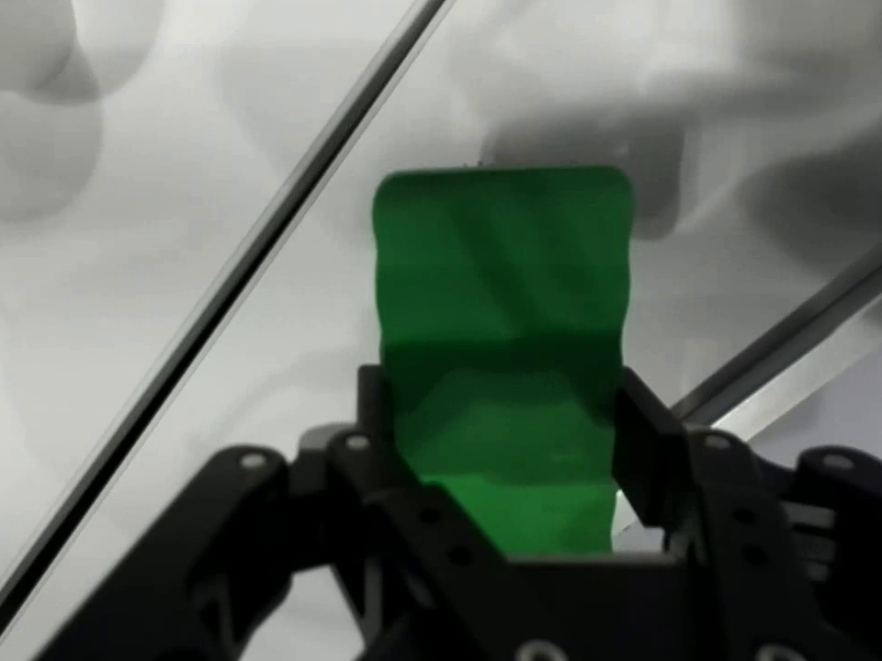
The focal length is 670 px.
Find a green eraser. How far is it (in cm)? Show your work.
Pixel: (502, 275)
Edge pixels: (382, 364), (622, 361)
Span in the image = sqrt((622 - 382)**2 + (364 - 361)**2) = 240 px
Actual span ~ 5.6 cm
Distance = focal length * actual span / span in the image = 670 * 5.6 / 240 = 15.6 cm
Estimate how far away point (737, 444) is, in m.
0.125
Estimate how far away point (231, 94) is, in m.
0.239
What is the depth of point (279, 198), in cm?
24.8
